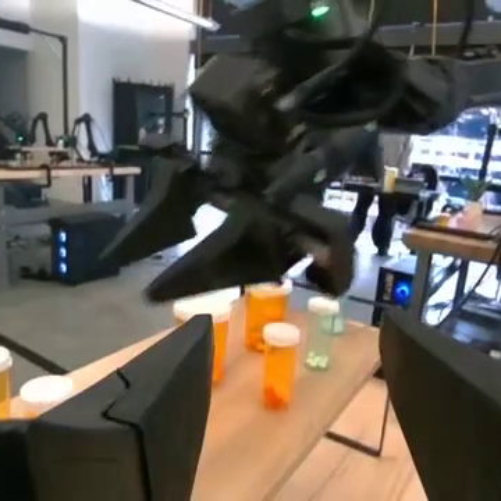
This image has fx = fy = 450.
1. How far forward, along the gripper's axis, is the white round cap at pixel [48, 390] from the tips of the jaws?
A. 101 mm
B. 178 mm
A
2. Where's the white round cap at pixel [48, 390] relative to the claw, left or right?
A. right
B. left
B
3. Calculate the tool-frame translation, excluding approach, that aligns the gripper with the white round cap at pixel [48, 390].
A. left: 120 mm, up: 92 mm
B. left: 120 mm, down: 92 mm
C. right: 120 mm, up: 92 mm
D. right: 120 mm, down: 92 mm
B
